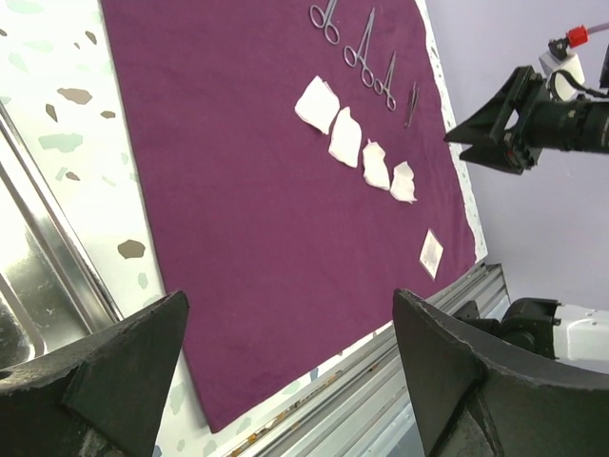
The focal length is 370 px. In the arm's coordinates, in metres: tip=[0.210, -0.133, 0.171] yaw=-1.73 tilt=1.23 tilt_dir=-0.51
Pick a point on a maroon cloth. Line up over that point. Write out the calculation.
Maroon cloth: pixel (288, 254)
Going straight down, the gripper lands at: (136, 305)
Offset right in the picture ~ 0.143 m
Offset up in the picture ~ 0.055 m
Picture right, in the arm's axes = (cos(yaw), sin(yaw)) = (cos(-1.73), sin(-1.73)) = (-0.159, -0.987)
Picture up, in the arm's axes = (-sin(yaw), cos(yaw)) = (0.987, -0.159)
Move = offset right * picture right + offset up * picture up = 0.143 * (-0.159, -0.987) + 0.055 * (0.987, -0.159) = (0.032, -0.150) m
Goal = tip + move = (0.210, -0.133) + (0.032, -0.150) = (0.242, -0.283) m
Length of the move = sqrt(0.032**2 + (-0.150)**2) = 0.153 m
Lined up before moving (within 0.02 m)? 0.153 >= 0.02, so no
